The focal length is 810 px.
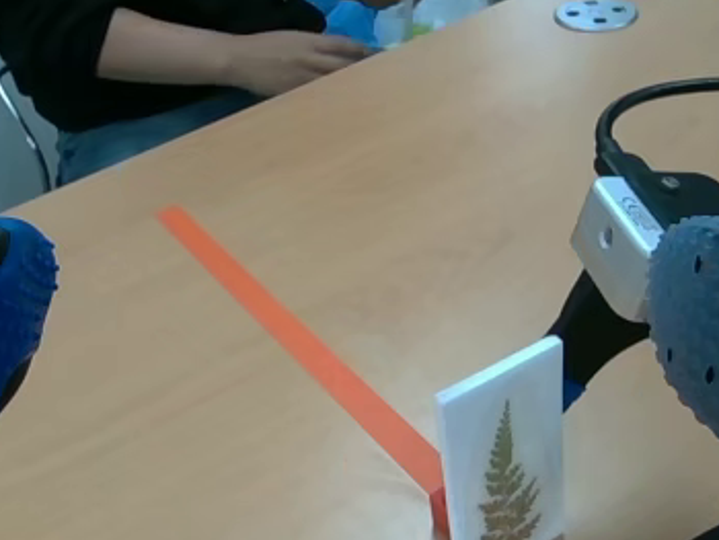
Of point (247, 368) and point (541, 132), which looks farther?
point (541, 132)

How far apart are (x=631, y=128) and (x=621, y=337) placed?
0.344 m

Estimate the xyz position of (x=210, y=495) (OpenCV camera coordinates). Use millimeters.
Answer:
(-73, 110, 397)

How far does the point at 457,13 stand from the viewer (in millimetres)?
2009

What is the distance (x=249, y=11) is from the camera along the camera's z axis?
919 millimetres

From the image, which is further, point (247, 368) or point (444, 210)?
point (444, 210)

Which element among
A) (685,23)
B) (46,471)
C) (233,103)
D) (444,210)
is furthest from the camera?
(233,103)

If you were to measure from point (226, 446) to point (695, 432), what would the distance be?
0.230 metres

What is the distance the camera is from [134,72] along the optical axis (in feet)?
2.700

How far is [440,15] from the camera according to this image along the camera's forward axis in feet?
6.658

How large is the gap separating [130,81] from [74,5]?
0.101 meters

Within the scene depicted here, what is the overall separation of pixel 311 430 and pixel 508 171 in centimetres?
26.3

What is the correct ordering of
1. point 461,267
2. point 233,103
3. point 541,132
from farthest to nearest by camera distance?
point 233,103, point 541,132, point 461,267

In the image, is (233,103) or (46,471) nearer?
(46,471)

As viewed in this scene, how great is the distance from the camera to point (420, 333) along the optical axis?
1.552 feet

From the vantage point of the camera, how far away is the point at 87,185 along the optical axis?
2.065 feet

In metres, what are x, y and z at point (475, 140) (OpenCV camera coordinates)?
(0.088, -0.101, 0.629)

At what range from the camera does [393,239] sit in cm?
54.3

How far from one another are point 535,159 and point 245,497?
33.5 centimetres

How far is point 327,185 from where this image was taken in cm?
59.9

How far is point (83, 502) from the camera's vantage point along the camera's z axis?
15.75 inches

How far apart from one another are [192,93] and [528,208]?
510 millimetres

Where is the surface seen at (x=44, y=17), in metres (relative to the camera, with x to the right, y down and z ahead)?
(-0.316, -0.253, 0.770)
